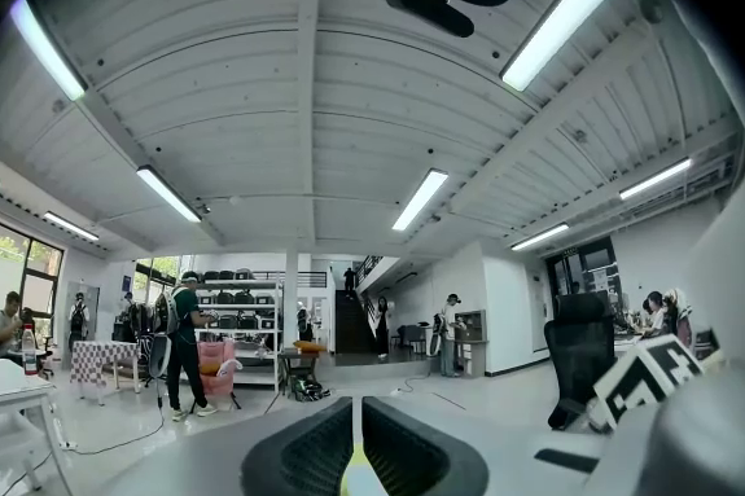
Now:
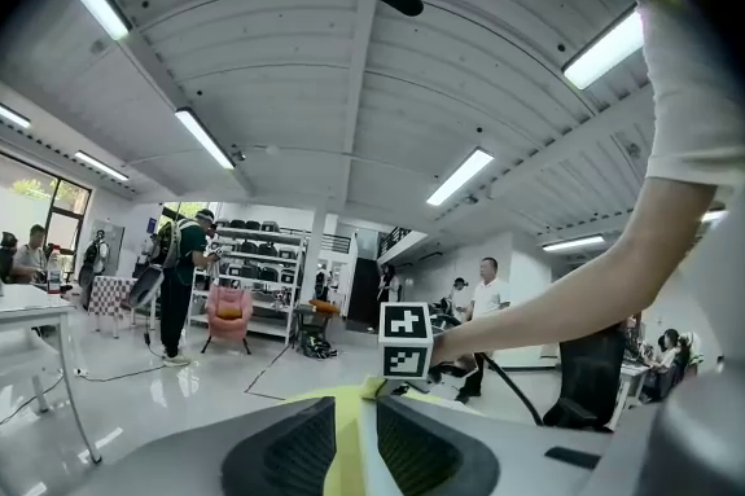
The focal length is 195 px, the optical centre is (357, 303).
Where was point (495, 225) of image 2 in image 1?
[462, 237]
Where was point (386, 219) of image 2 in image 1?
[357, 250]
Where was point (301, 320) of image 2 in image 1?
[288, 364]
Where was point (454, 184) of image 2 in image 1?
[415, 207]
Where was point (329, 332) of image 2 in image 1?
[319, 371]
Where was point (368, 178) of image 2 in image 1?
[333, 214]
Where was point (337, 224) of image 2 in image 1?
[311, 261]
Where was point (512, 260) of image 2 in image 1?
[484, 266]
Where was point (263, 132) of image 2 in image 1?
[225, 183]
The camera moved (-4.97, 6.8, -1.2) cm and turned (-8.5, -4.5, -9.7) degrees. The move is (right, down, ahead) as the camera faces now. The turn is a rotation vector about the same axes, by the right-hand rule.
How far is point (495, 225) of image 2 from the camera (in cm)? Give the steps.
In image 1: (462, 237)
Lens distortion: too large to triangulate
Depth ≈ 324.3 cm
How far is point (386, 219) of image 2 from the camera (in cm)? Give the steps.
In image 1: (357, 250)
Lens distortion: small
With the camera's turn undone = (357, 250) rotated by (8.5, 4.5, 9.7) degrees = (385, 219)
Disparity in x = 385 − 386 = -1 px, too small to triangulate
Depth ≈ 375.5 cm
